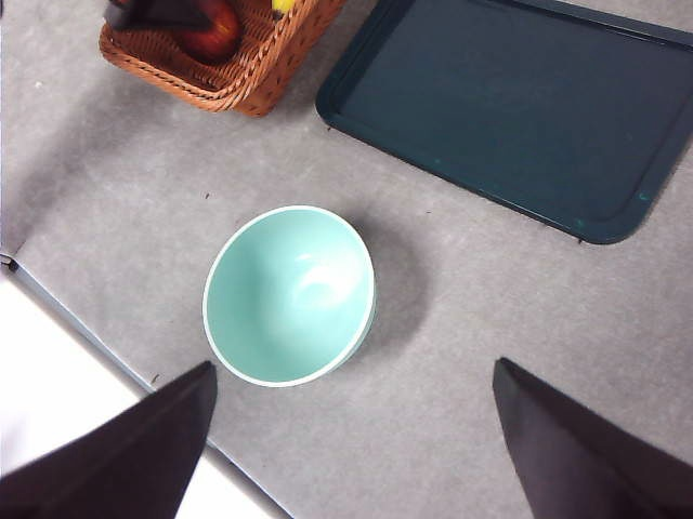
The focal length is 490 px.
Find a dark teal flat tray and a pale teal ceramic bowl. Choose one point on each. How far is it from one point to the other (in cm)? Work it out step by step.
Dark teal flat tray: pixel (519, 109), depth ≈ 36.0 cm
Pale teal ceramic bowl: pixel (290, 294), depth ≈ 36.4 cm
Gap across the image ≈ 21.7 cm
Depth gap = 36.4 − 36.0 = 0.4 cm
Total distance = √(gap across the image² + depth gap²) = √(21.7² + 0.4²) = 21.7 cm
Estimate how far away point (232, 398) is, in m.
0.362
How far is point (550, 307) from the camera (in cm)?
31.3
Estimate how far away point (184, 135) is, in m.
0.459
